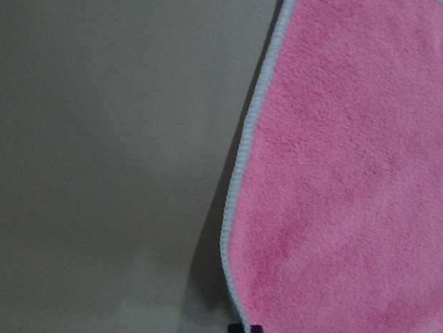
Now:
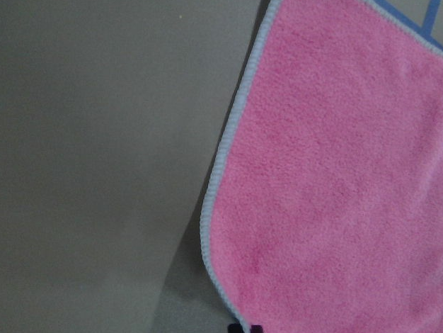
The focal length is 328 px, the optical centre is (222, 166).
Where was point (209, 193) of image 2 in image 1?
[236, 171]
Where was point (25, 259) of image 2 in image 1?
[43, 238]
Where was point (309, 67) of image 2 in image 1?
[339, 37]
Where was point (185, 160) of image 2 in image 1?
[209, 135]
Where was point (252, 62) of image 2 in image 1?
[278, 31]
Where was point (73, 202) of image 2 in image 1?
[93, 178]
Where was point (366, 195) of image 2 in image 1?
[399, 175]
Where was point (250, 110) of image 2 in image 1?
[277, 81]
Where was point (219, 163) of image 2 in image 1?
[245, 138]
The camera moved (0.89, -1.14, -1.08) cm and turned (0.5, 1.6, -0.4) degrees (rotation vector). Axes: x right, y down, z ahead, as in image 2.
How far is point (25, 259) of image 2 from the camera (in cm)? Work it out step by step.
Match in image 1: (43, 238)
Lens distortion: small
Without the rotation = (43, 238) rotated by (-0.5, -1.6, 0.4) degrees = (30, 241)
Parallax in y = 241 - 259 = -18 px
Pixels from centre = 241 - 166 = 75 px
Depth = (focal length × move down - pixels from centre × move ahead) / parallax = (328 × (-1.14) - 75 × (-1.08)) / (-18) = (-373.92 - (-81)) / (-18) = -292.92 / (-18) = 16.3 cm
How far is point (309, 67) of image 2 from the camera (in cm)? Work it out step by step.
Match in image 1: (339, 37)
Lens distortion: small
Without the rotation = (339, 37) rotated by (-0.5, -1.6, 0.4) degrees = (329, 42)
Parallax in y = 42 - 67 = -25 px
Pixels from centre = 42 - 166 = -124 px
Depth = (focal length × move down - pixels from centre × move ahead) / parallax = (328 × (-1.14) - (-124) × (-1.08)) / (-25) = (-373.92 - 133.92) / (-25) = -507.84 / (-25) = 20.3 cm
